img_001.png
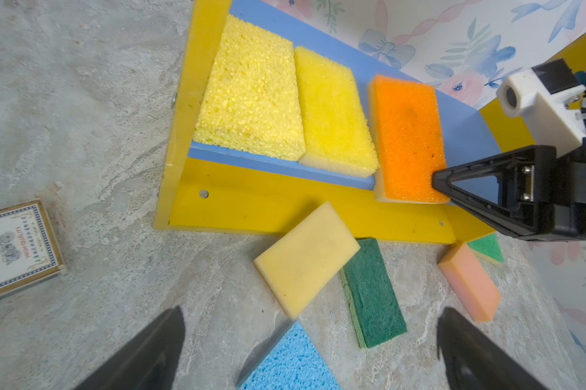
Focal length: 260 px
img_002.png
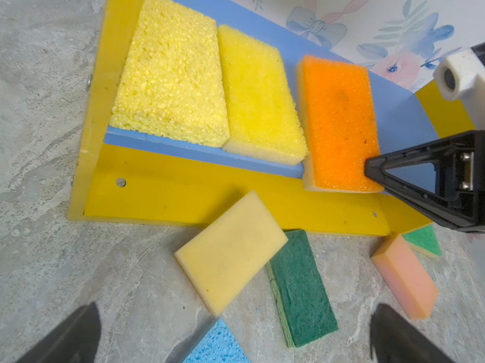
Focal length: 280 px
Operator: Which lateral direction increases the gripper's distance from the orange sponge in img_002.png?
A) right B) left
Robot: B
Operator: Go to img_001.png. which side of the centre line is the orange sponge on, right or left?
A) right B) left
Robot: A
